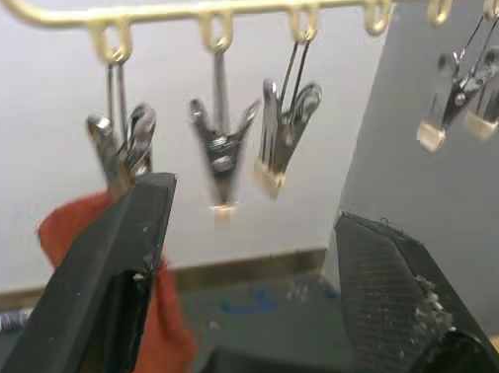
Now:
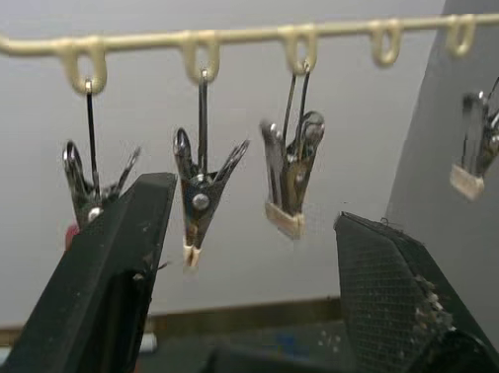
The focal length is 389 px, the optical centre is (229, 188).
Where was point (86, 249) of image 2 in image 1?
on the gripper
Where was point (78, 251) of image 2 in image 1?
on the gripper
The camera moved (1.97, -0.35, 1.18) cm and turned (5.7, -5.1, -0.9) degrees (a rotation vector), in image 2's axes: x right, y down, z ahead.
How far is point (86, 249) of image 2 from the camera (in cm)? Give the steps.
Same point in image 1: it moves with the camera, so can't triangulate
Depth by eye ≈ 7.0 cm
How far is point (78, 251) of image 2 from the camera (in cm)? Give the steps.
Same point in image 1: it moves with the camera, so can't triangulate
Depth by eye ≈ 7.0 cm
